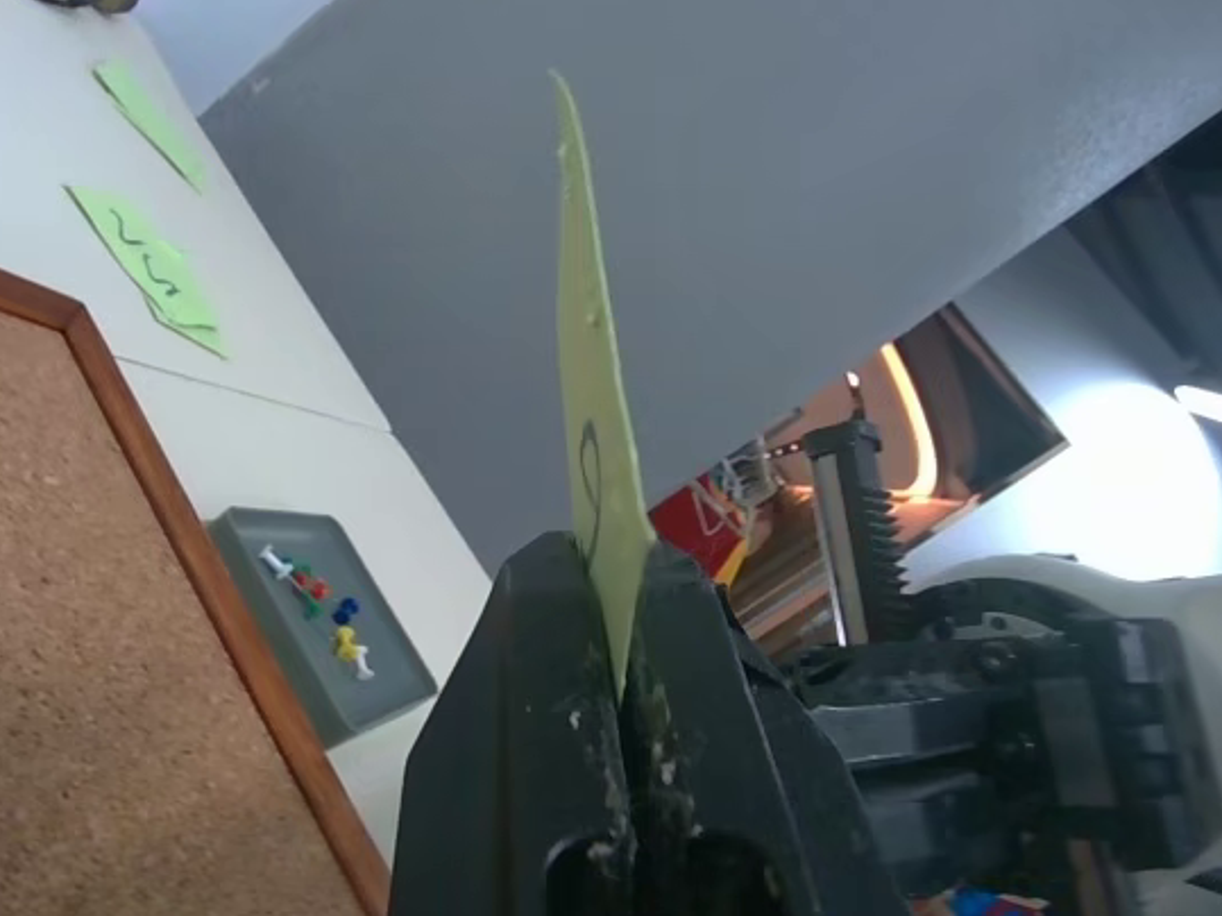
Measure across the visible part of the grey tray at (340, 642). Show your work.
Physical span ≈ 9.0 cm
Edge pixels: (267, 511), (383, 719)
Apparent span = √((383 - 267)² + (719 - 511)²) = 238 px
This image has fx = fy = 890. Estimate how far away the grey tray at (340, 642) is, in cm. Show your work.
Depth = focal length × physical span / apparent span = 890 × 9.0 / 238 = 33.7 cm
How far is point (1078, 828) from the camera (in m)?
0.125
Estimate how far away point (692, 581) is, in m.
0.075
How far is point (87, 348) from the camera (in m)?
0.284
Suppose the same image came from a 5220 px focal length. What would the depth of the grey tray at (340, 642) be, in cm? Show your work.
Depth = focal length × physical span / apparent span = 5220 × 9.0 / 238 = 197.4 cm
